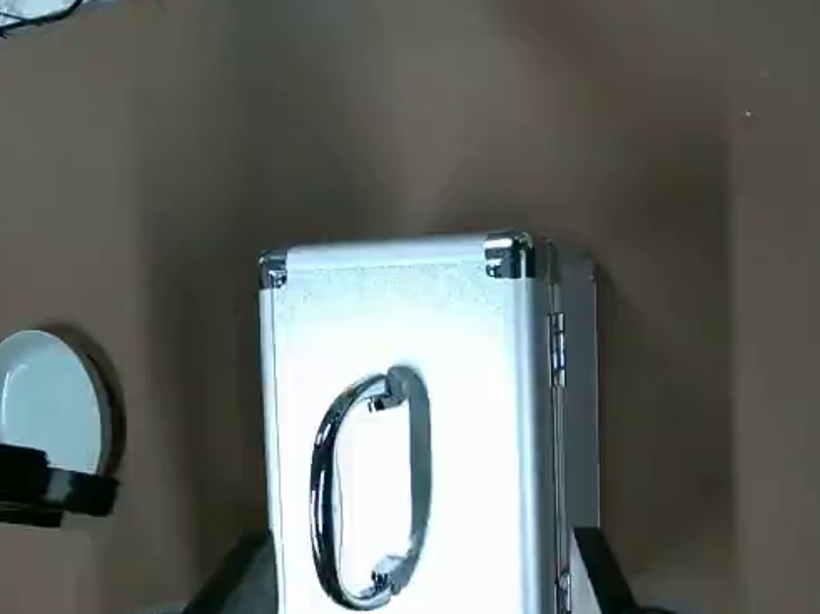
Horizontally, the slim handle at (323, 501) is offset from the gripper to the left.
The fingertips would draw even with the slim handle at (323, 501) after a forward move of 12 cm.
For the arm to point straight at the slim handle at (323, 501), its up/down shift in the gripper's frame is 4 cm down.
